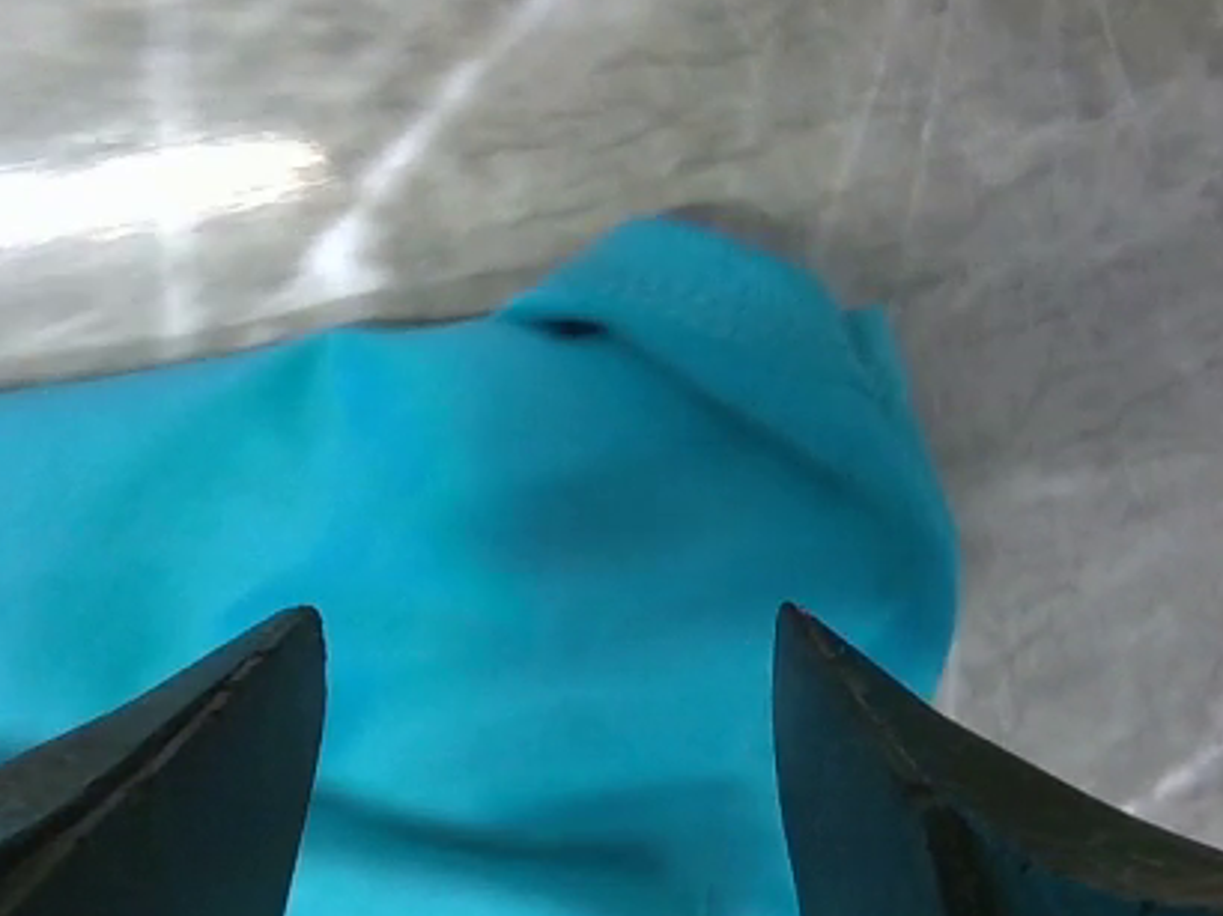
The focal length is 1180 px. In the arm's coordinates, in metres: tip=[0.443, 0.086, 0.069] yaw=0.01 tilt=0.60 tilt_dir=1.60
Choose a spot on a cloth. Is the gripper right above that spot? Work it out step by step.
Cloth: at (550, 508)
Going straight down, the gripper lands at: (555, 548)
Offset right in the picture ≈ -0.001 m
Offset up in the picture ≈ 0.006 m
Picture right, in the arm's axes = (cos(yaw), sin(yaw)) = (cos(0.01), sin(0.01)) = (1.000, 0.010)
Picture up, in the arm's axes = (-sin(yaw), cos(yaw)) = (-0.010, 1.000)
Move = offset right × picture right + offset up × picture up = -0.001 × (1.000, 0.010) + 0.006 × (-0.010, 1.000) = (-0.001, 0.006) m
New position = tip + move = (0.443, 0.086) + (-0.001, 0.006) = (0.442, 0.092) m
Distance to move = √((-0.001)² + 0.006²) = 0.006 m
Lined up (within 0.02 m)? 0.006 < 0.02, so yes
